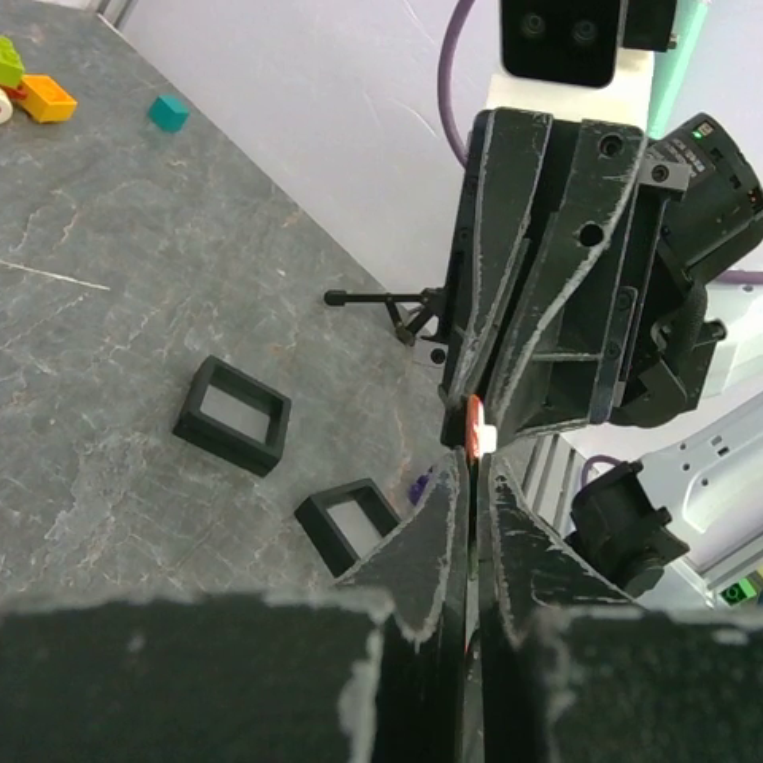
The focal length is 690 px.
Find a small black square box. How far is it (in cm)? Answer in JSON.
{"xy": [232, 414], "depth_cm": 49.0}
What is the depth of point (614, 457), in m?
0.89
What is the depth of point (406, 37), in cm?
75.2
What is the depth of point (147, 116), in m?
0.69
